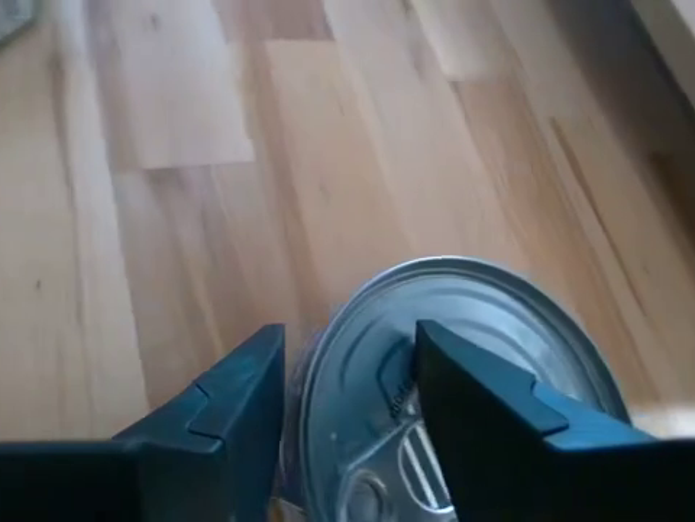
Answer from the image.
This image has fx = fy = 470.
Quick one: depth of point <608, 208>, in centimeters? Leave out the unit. 19.9
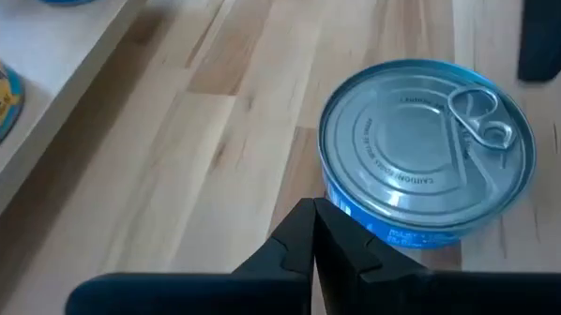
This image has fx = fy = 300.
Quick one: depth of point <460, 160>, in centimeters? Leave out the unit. 12.0
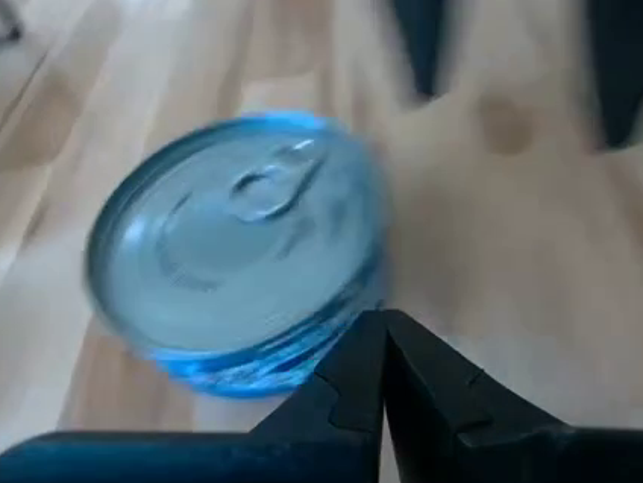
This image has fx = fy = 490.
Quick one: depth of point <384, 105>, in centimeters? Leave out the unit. 20.5
